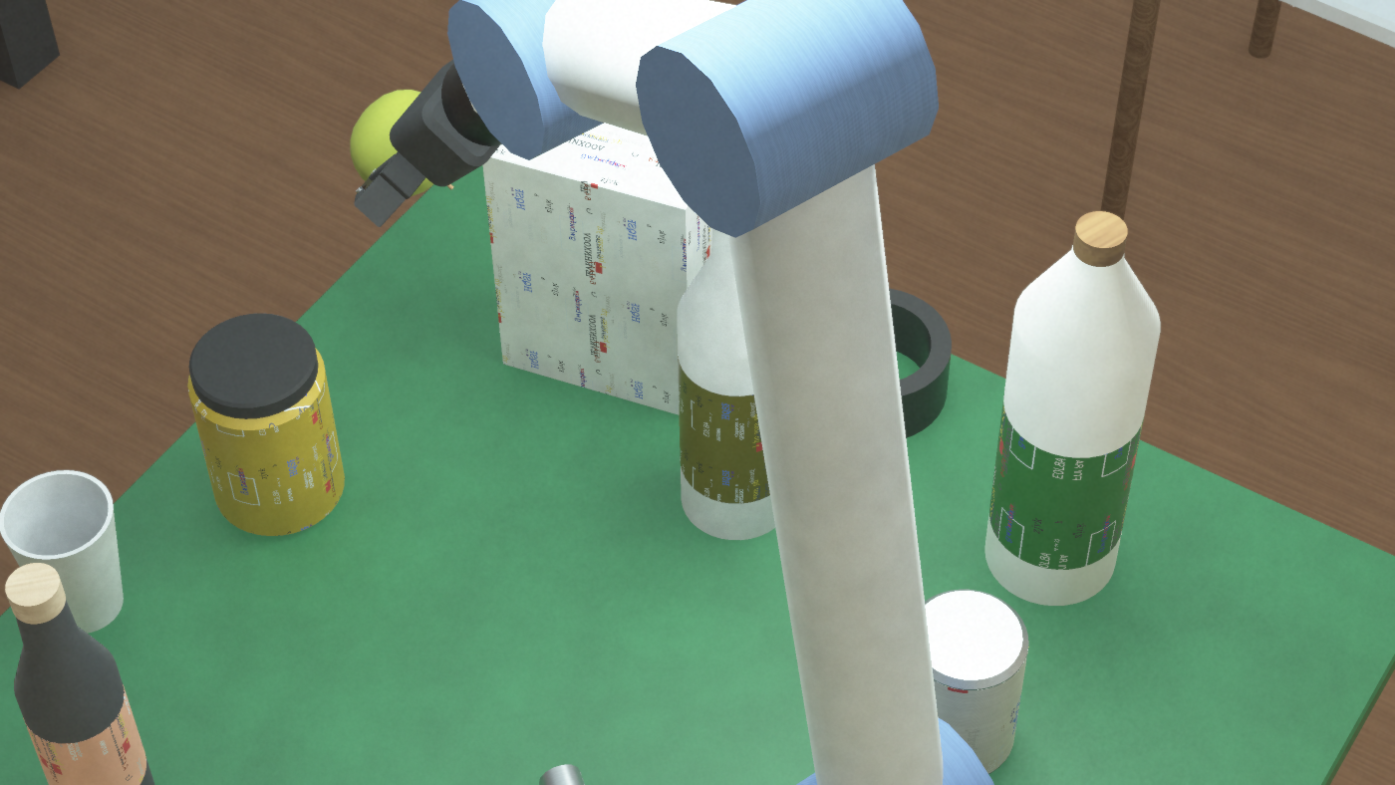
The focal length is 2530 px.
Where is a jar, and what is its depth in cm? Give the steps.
Location: (266, 424)
Edge pixels: (244, 315), (284, 534)
Size in the image = √((284 − 244)² + (534 − 315)²) = 223 px
True size ≈ 15.4 cm
Depth = focal length × true size ÷ size in the image = 2530 × 15.4 ÷ 223 = 174.7 cm
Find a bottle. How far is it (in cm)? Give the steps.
Location: (71, 690)
Edge pixels: (17, 699), (116, 665)
Size in the image = √((116 − 17)² + (699 − 665)²) = 105 px
True size ≈ 5.9 cm
Depth = focal length × true size ÷ size in the image = 2530 × 5.9 ÷ 105 = 142.2 cm
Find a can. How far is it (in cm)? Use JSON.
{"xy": [977, 668], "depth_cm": 151.5}
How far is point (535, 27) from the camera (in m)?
1.289
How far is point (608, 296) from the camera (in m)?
1.723
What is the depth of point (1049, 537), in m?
1.625
